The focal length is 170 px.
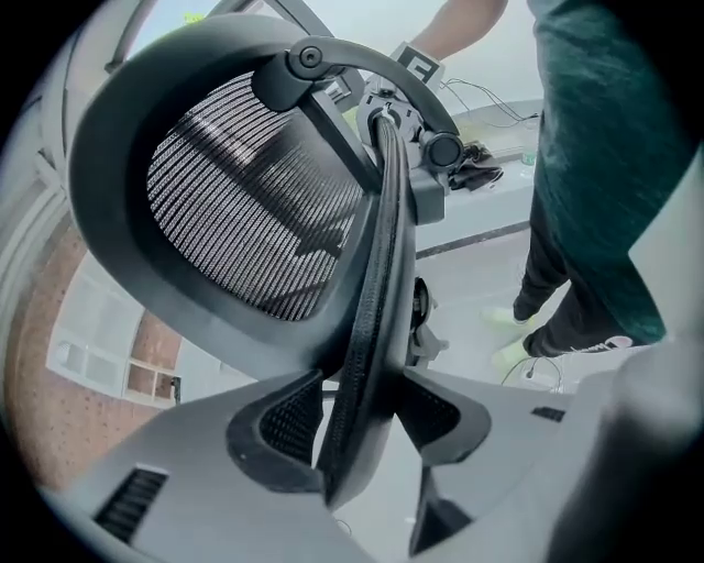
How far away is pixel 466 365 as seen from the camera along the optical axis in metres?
0.82

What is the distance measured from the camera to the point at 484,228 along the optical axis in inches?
32.68

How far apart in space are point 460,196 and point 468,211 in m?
0.09

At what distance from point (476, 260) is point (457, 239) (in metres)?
0.21

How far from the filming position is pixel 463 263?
1.01 m

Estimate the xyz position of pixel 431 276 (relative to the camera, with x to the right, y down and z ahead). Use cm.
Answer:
(53.9, -4.1, 109.8)

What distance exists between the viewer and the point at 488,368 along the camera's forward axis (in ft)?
2.46

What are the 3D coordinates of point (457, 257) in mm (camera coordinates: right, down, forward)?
(710, -171, 1039)

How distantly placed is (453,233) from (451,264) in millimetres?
228

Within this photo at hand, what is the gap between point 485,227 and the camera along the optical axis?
82.4 cm

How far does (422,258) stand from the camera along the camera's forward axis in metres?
1.16

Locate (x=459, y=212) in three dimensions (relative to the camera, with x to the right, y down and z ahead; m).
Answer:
(0.571, -0.381, 0.780)

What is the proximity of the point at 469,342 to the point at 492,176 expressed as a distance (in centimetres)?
96.3

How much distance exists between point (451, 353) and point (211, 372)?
1606 mm

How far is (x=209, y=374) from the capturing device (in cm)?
84.6

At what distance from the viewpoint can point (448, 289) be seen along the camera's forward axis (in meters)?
1.02

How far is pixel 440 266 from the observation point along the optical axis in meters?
1.08

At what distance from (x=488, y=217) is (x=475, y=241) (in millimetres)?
216
